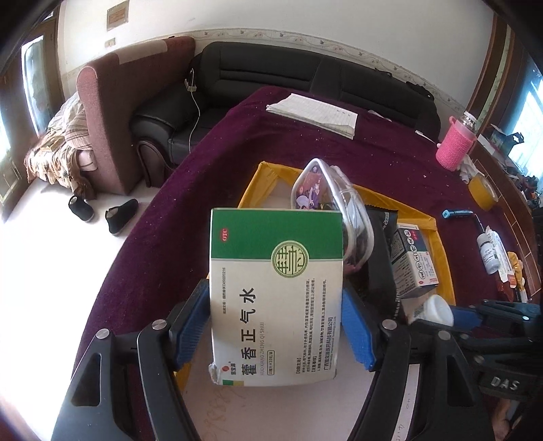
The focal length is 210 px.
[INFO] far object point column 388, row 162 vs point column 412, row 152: Point column 412, row 152.
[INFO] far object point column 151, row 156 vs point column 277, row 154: Point column 151, row 156.
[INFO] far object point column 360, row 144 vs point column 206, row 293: Point column 360, row 144.
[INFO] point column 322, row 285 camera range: 10.2 cm.
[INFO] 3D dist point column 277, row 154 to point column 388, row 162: 22.0 cm.
